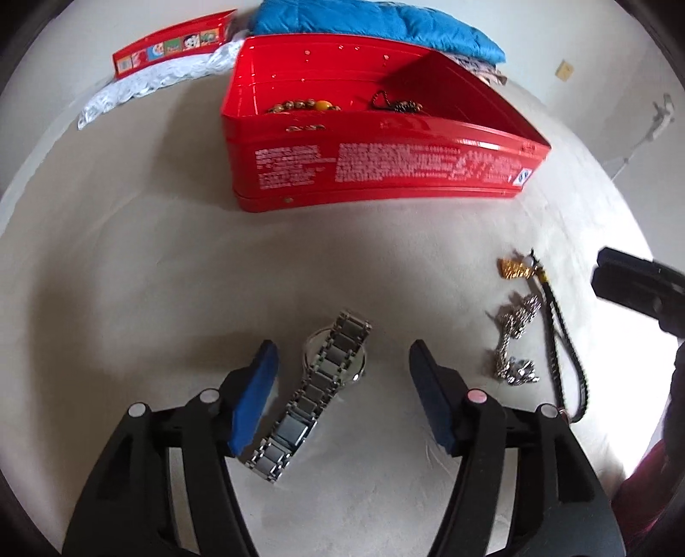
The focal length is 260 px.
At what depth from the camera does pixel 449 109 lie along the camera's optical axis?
10.24 inches

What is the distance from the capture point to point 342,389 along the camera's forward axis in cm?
11.8

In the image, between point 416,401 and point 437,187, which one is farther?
point 437,187

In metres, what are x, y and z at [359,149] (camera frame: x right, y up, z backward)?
(0.008, 0.072, -0.131)

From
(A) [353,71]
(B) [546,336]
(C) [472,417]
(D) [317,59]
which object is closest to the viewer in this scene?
(C) [472,417]

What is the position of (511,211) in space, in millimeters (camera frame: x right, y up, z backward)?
(151, 64, -196)

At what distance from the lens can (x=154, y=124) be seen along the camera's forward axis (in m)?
0.19

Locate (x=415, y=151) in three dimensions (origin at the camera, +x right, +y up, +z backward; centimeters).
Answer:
(4.3, 7.8, -13.9)

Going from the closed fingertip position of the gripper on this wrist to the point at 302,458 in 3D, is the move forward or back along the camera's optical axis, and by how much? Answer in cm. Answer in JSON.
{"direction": "back", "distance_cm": 2.9}

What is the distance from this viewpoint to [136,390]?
0.323 ft

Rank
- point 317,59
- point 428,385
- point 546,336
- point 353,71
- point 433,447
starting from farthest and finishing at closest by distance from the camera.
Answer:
point 353,71 → point 317,59 → point 546,336 → point 433,447 → point 428,385

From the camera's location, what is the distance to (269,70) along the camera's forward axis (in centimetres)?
23.3

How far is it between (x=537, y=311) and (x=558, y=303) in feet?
0.11

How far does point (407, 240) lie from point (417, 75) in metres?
0.29

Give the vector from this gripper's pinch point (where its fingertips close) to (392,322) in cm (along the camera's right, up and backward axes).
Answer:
(2.6, 1.4, -0.6)

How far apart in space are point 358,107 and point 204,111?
16.6 cm

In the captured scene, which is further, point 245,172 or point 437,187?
point 437,187

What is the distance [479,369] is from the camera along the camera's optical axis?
131 millimetres

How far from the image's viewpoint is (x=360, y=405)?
115 millimetres

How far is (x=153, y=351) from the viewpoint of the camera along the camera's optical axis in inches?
4.31

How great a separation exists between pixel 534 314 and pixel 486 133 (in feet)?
0.42

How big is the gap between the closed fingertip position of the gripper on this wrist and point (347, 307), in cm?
2.2

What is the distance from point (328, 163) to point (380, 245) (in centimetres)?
5.7

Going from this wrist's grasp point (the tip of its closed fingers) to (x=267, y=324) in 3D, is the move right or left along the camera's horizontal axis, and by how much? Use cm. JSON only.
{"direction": "left", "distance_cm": 3.8}

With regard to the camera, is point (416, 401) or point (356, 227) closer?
point (416, 401)

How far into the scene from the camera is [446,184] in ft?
0.56

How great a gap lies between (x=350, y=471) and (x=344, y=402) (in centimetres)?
3.5
